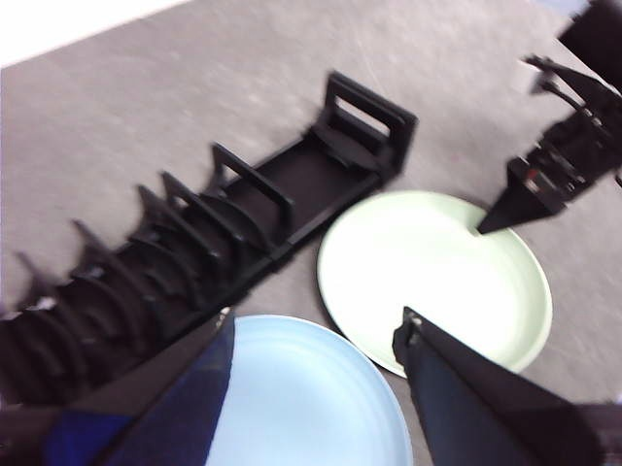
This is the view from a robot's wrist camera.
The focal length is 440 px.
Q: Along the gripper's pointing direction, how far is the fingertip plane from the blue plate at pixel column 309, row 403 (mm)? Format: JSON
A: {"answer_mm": 157}
